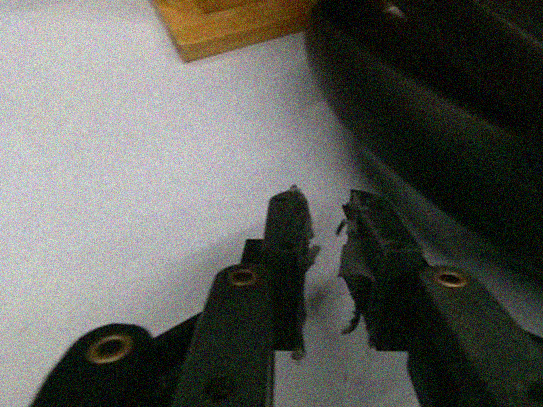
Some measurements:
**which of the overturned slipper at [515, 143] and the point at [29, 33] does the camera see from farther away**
The point at [29, 33].

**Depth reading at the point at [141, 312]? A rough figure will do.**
About 12 cm.

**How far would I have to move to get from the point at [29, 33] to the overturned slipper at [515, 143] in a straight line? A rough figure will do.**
About 23 cm.

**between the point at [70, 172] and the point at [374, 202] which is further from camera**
The point at [70, 172].

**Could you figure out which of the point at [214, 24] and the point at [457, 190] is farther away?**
The point at [214, 24].

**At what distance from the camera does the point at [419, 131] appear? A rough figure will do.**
About 10 cm.

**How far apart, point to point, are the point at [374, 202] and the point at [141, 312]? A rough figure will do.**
About 8 cm.

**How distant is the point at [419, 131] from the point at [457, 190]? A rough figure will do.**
About 2 cm.

